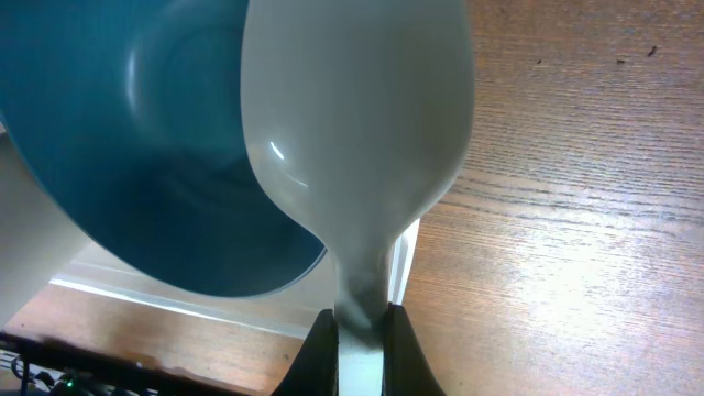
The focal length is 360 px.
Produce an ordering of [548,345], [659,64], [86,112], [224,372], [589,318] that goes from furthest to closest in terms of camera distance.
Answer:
[224,372], [548,345], [589,318], [86,112], [659,64]

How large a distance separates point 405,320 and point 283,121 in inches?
2.29

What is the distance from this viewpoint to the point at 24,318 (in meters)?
0.493

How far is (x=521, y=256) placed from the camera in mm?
247

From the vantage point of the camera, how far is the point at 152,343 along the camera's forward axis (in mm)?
440

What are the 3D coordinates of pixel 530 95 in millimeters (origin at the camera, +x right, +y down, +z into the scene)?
(99, -55, 193)

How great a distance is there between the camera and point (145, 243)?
21.1 centimetres

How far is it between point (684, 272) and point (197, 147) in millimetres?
320

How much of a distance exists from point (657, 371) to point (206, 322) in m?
0.407

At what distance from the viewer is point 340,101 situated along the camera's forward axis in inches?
3.51

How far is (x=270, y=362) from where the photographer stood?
395 millimetres

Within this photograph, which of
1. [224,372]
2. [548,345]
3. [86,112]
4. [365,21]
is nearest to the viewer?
[365,21]

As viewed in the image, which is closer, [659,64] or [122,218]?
[659,64]

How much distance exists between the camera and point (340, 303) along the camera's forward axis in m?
0.091

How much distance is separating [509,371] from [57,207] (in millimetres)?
353

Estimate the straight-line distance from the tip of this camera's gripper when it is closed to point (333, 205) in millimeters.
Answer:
33

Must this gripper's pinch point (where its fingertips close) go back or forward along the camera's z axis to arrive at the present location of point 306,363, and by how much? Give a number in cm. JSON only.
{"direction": "back", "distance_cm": 3.0}

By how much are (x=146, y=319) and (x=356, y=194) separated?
42.2 centimetres

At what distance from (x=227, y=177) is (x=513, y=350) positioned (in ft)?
0.872

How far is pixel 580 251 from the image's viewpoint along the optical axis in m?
0.234

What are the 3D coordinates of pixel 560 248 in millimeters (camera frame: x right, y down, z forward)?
(141, 34, 236)

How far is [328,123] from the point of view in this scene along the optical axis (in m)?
0.091

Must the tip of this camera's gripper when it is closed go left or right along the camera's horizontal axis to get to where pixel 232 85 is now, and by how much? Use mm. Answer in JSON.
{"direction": "left", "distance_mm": 68}

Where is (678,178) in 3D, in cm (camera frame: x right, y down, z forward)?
(18.3, -1.0, 19.6)

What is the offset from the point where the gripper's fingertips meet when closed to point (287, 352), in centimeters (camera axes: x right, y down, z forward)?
(-6.5, 13.0, 28.2)

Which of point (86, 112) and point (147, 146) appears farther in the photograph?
point (147, 146)

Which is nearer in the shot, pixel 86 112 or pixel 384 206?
pixel 384 206
